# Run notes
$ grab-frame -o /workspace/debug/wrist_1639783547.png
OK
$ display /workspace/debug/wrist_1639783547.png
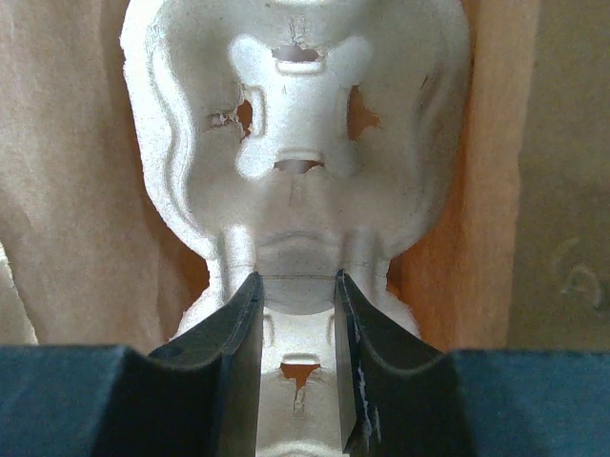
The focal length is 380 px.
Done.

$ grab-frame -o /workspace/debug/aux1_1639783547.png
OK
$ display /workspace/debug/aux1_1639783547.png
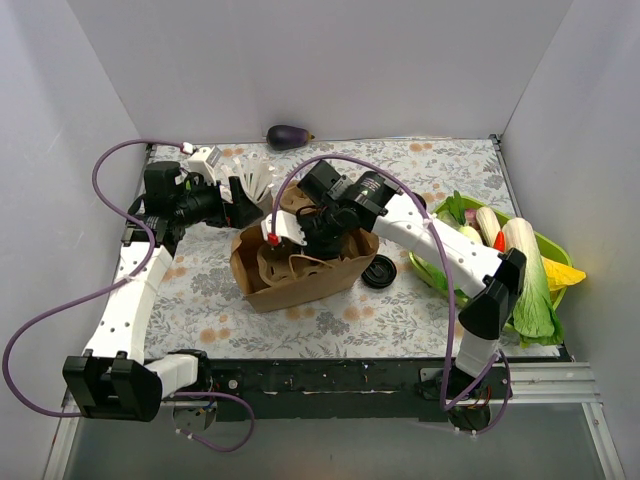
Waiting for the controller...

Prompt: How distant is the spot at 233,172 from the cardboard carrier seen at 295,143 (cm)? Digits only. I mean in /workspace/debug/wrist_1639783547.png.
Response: 2.7

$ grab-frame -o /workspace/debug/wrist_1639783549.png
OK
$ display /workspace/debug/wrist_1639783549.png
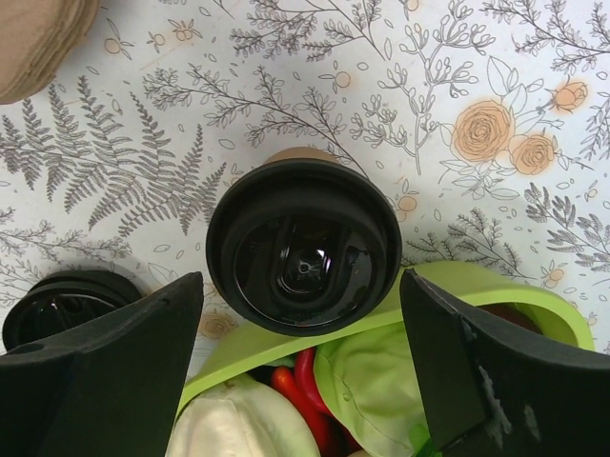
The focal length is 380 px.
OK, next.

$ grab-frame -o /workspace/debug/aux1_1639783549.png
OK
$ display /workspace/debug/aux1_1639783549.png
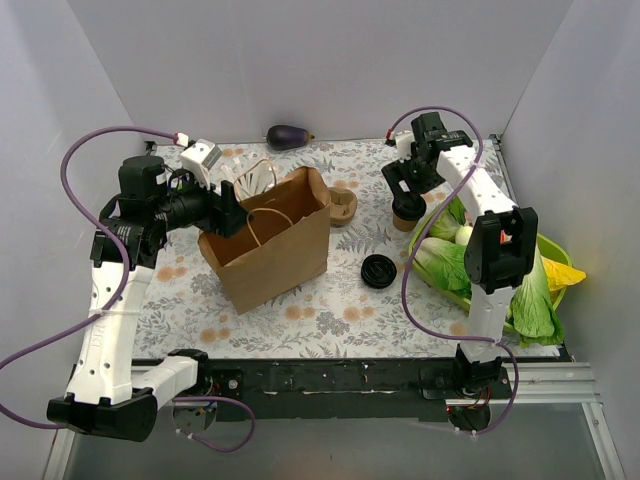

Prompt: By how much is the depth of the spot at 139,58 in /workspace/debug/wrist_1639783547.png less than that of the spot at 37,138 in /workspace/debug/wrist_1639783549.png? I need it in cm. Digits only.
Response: 12.3

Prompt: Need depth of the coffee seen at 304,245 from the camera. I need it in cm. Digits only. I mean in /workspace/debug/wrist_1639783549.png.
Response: 15.6

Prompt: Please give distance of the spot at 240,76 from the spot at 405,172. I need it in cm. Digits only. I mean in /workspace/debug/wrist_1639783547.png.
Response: 7.0

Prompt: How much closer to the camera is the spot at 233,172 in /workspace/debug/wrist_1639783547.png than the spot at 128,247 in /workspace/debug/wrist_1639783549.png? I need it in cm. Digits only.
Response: 12.1

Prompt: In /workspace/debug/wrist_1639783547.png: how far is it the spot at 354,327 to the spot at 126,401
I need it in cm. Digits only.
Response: 6.3

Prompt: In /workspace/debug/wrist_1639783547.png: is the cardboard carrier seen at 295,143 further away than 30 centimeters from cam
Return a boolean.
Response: false

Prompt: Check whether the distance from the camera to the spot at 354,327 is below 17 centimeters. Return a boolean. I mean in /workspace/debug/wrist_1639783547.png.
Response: true

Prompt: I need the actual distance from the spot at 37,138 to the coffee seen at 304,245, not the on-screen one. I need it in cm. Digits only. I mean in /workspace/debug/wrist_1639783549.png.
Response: 19.7

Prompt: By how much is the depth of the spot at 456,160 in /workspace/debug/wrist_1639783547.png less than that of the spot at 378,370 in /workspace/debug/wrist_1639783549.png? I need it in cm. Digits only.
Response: 6.9

